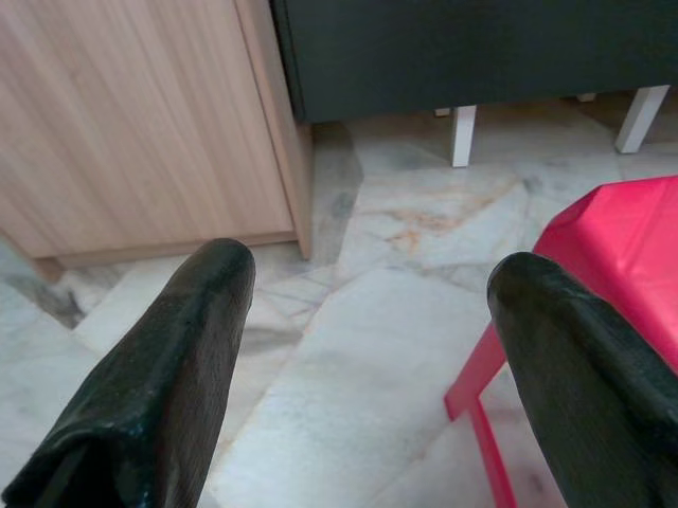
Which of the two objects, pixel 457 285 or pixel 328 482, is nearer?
pixel 328 482

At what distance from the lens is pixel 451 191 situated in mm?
1001

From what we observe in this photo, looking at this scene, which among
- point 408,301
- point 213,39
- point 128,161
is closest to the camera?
point 213,39

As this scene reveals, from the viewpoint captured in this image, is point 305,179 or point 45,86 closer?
point 45,86

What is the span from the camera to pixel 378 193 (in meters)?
1.024

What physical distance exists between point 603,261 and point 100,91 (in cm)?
65.8

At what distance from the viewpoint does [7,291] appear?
930 millimetres

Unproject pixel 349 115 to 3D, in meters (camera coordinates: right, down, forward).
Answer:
(0.017, -0.271, 0.839)

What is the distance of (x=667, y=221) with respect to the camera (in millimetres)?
296

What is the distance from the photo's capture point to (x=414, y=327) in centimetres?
76.7

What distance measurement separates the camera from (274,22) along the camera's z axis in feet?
2.316

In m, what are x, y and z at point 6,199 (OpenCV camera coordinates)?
(-0.590, -0.096, 0.752)

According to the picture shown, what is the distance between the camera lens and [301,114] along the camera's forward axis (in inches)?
32.64

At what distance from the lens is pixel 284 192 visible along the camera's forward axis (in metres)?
0.761

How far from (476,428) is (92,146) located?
701 millimetres

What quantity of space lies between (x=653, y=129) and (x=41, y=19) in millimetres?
1282

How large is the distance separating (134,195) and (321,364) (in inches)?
17.48

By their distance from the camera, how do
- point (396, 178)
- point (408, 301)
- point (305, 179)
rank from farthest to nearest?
1. point (396, 178)
2. point (305, 179)
3. point (408, 301)

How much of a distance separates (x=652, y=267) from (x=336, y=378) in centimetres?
53.2

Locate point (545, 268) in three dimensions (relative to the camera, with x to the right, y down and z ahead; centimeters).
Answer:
(4.3, 0.3, 9.0)

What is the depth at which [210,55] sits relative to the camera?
57.7 centimetres

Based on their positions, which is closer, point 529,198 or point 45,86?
point 45,86

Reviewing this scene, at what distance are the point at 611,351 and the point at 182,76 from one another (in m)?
0.650
